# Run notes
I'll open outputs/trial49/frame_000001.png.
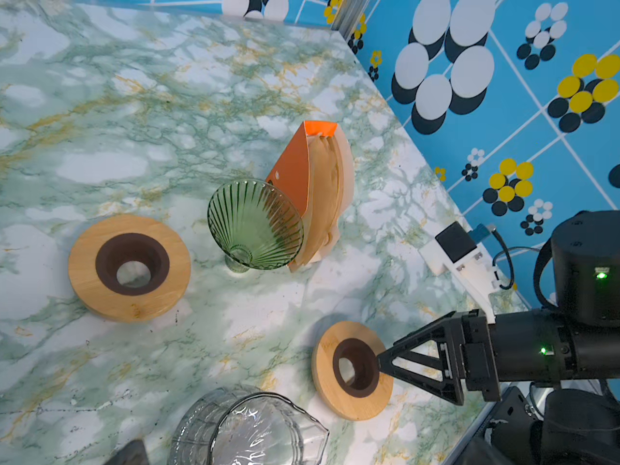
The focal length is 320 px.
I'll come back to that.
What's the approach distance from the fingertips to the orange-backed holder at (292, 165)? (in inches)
~12.4 inches.
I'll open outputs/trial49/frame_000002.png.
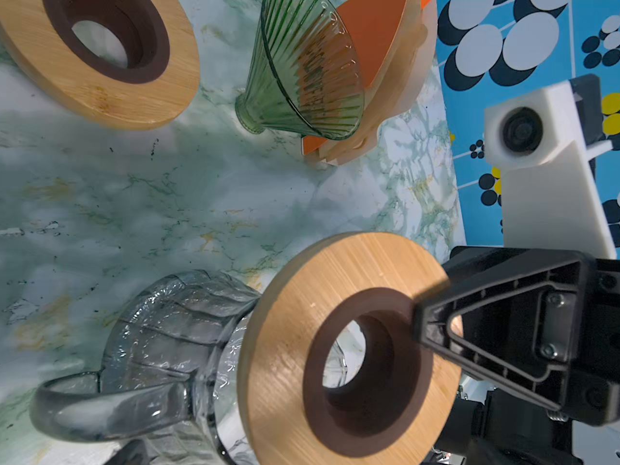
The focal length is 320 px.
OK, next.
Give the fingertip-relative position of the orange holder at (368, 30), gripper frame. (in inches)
Right 2.2 inches, then up 5.1 inches, then forward 9.9 inches.
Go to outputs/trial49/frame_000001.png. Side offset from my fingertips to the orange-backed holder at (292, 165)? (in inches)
Left 0.3 inches.
